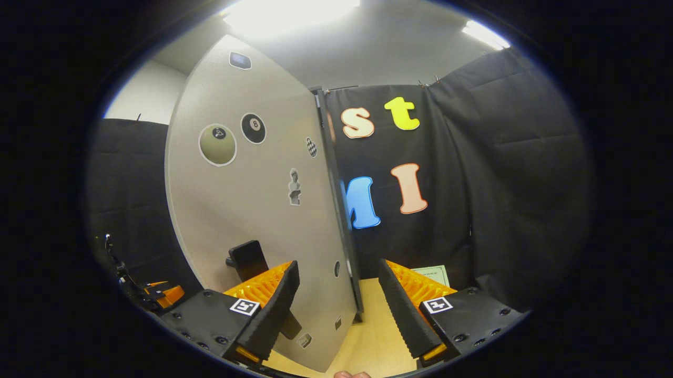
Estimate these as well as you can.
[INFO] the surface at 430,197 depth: 83 centimeters
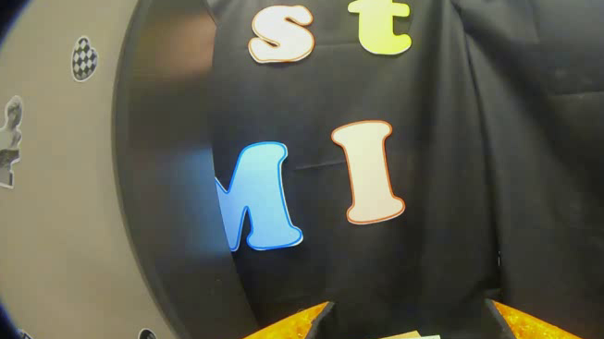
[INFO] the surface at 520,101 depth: 58 centimeters
